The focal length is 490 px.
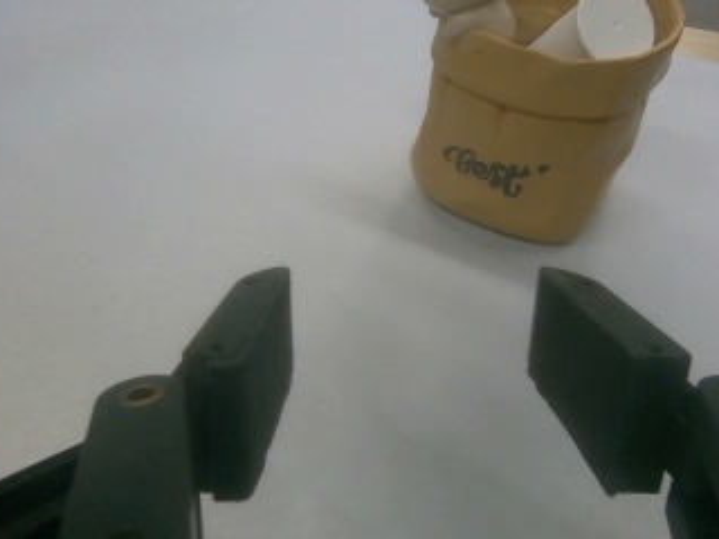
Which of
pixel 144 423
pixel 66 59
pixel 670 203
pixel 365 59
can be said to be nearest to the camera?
pixel 144 423

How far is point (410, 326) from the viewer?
174 millimetres

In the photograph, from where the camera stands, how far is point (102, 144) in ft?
0.865

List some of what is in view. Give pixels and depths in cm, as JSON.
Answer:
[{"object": "small tan pouch", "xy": [540, 135], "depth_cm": 15.8}]

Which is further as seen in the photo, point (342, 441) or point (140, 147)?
point (140, 147)

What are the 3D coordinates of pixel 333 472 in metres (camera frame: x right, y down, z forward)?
(-0.007, 0.059, 0.142)

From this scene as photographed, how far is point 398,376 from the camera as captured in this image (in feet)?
0.529

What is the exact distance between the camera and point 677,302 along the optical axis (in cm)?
17.4

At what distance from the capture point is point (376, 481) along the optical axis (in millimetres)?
140

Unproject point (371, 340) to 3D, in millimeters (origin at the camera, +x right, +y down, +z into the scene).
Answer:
(4, 25, 171)

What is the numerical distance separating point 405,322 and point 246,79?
205mm

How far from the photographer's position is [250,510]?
137 mm

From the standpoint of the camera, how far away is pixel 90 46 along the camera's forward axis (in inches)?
13.67

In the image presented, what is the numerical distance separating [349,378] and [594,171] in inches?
4.33

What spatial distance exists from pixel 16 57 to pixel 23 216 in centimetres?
18.8

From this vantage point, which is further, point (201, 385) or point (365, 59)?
point (365, 59)

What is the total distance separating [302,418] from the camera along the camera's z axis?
0.154m

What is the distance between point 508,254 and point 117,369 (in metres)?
0.150
